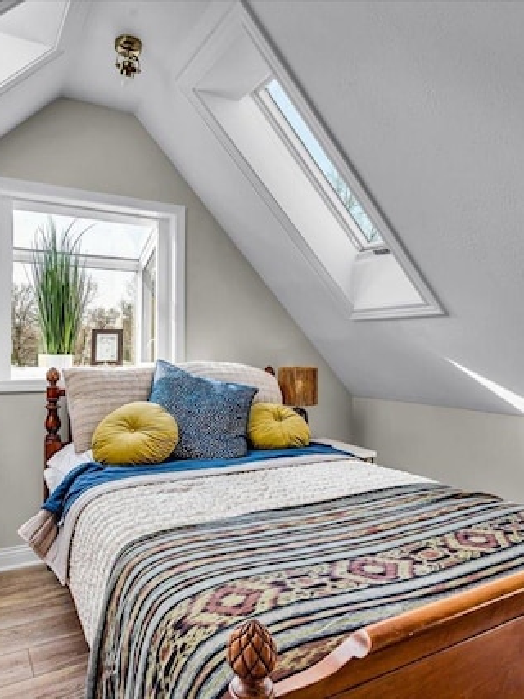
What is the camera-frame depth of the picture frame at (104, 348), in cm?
298.6
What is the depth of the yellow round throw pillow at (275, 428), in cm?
248.1
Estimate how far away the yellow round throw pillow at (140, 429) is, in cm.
216.0
